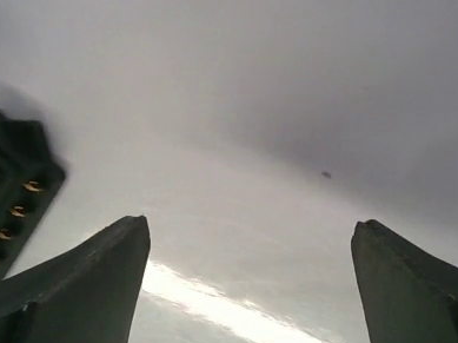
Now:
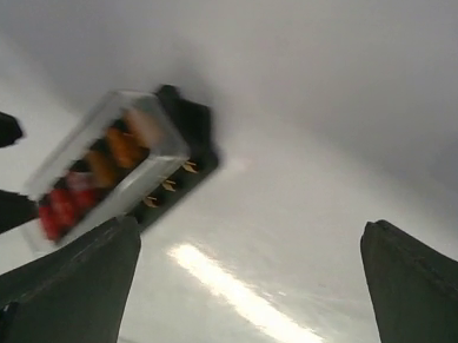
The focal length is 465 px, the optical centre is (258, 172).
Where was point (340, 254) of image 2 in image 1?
[203, 241]
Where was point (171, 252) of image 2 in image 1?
hidden
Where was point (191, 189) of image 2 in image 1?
[45, 209]
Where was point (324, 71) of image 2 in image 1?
[149, 65]
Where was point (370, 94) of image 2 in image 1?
[197, 82]
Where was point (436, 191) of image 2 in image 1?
[275, 165]
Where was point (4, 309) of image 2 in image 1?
on the gripper
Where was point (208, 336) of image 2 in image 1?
out of view
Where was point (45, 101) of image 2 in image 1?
out of view
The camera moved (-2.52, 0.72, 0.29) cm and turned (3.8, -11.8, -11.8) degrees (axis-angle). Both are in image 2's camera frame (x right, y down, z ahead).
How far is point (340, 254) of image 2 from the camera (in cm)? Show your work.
Match in image 1: (203, 241)
Lens distortion: small
Without the rotation = (203, 241) rotated by (-3.8, 11.8, 11.8) degrees = (282, 269)
Parallax in x = 282 - 340 = -58 px
Pixels from centre = 282 - 258 = 24 px
Depth = (focal length * move right - pixels from centre * move ahead) / parallax = (465 * (-2.52) - 24 * 0.29) / (-58) = (-1171.8 - 6.96) / (-58) = -1178.76 / (-58) = 20.3 cm
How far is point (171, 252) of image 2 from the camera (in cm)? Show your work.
Match in image 1: hidden, so can't triangulate
Estimated depth: about 24.4 cm
